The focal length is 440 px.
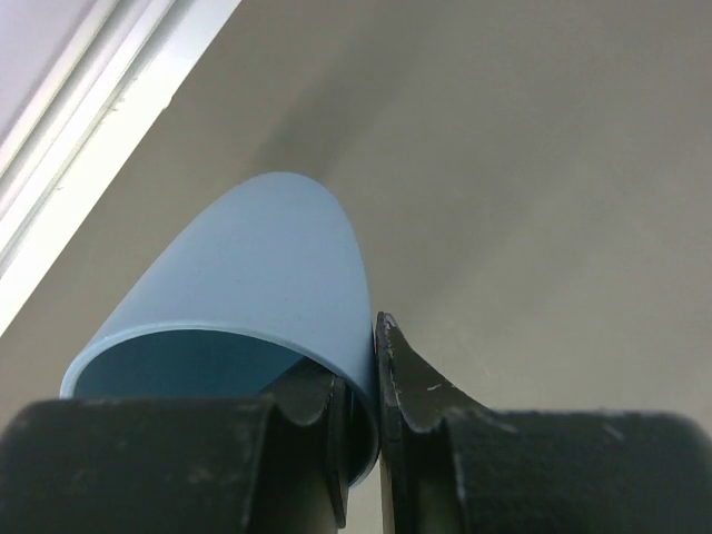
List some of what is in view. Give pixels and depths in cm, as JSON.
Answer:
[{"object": "light blue cup", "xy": [256, 267], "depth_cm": 10.3}, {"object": "white rail", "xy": [100, 134], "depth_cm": 24.0}]

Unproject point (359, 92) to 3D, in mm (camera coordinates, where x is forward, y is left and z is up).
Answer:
(225, 1, 91)

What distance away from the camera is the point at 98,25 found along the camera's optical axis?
0.244 metres

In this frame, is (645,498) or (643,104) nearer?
(645,498)

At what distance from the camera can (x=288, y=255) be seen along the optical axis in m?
0.112

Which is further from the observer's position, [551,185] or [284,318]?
[551,185]

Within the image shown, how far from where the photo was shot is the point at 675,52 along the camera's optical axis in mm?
223

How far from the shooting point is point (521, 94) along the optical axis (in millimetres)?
227

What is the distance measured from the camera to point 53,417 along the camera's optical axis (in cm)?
3.4

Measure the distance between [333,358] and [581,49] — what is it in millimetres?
221

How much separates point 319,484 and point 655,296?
0.266 metres

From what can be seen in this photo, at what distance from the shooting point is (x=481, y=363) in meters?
0.263

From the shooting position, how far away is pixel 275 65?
0.221m

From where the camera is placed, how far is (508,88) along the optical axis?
0.226m

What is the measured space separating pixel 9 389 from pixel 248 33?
252 millimetres

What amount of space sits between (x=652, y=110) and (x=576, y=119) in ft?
0.134

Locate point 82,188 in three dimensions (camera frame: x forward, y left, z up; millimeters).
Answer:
(242, 157, 44)

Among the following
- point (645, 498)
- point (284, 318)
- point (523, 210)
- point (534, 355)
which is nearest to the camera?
point (645, 498)
